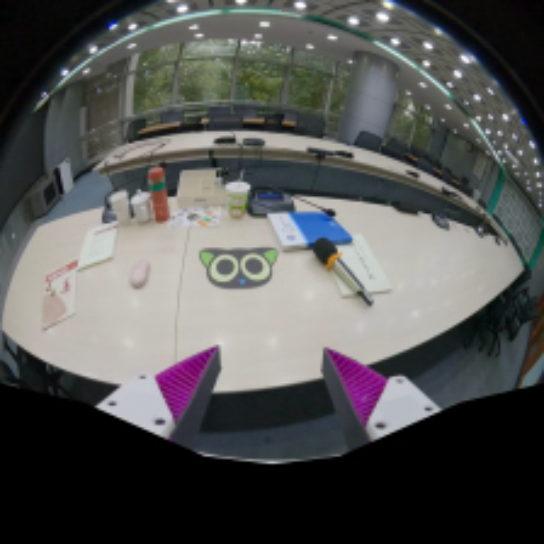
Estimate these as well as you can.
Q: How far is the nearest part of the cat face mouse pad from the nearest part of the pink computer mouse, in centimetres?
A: 16.5
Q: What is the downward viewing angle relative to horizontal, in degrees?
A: 47
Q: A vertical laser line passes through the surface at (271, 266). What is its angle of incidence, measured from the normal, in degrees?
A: 0
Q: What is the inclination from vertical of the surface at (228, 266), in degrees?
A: 89
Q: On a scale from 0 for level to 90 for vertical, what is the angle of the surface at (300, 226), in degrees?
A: 1
